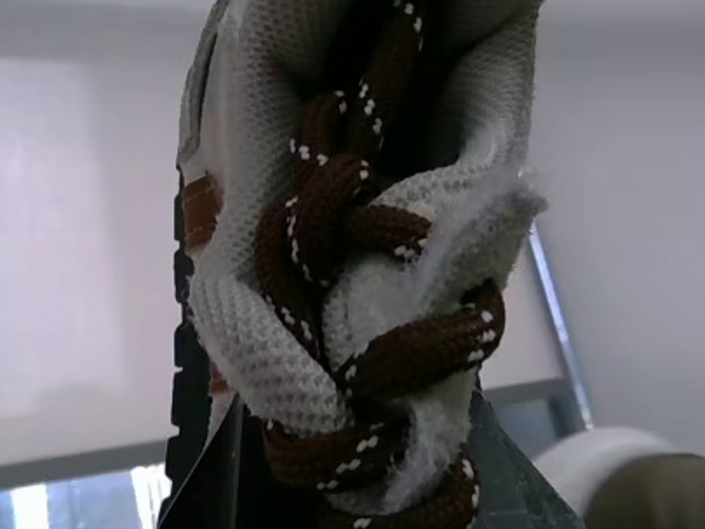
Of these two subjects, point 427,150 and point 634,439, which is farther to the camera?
point 634,439

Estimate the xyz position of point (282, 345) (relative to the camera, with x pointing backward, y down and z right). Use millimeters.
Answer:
(-64, 8, -6)

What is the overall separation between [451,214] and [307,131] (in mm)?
18

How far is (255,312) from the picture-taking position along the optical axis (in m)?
0.065

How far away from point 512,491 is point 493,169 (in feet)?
0.103

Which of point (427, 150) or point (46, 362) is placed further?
point (46, 362)

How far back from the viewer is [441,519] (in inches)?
2.39

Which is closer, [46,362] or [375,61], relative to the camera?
[375,61]

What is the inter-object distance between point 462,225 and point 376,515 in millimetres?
27

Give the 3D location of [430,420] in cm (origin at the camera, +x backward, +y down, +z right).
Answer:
(-6.1, 1.4, 0.7)

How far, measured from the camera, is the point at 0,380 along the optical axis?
0.821m

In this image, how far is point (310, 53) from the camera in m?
0.073

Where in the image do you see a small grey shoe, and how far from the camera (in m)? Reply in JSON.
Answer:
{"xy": [362, 164], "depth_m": 0.068}

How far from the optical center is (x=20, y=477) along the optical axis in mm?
794

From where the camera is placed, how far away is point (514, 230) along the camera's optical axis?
63 millimetres

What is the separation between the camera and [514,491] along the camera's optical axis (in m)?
0.068

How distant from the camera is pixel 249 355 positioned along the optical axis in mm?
63
